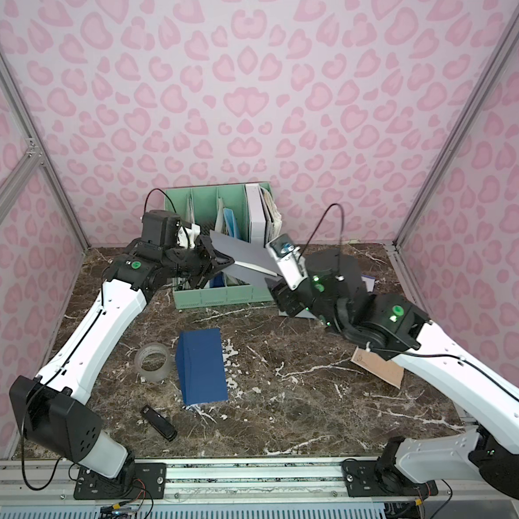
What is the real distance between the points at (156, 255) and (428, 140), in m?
0.896
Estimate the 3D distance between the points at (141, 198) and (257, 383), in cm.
70.4
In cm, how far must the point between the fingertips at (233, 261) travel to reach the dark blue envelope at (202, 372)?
36.4
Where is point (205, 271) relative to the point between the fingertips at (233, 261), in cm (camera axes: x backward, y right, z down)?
6.6, -5.8, 2.4
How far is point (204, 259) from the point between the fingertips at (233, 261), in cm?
10.3
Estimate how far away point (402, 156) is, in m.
1.008
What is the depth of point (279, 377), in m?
0.911
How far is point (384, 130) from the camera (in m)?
0.948
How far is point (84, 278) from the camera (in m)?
1.147
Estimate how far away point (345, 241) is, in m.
1.258
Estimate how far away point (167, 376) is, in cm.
91.2
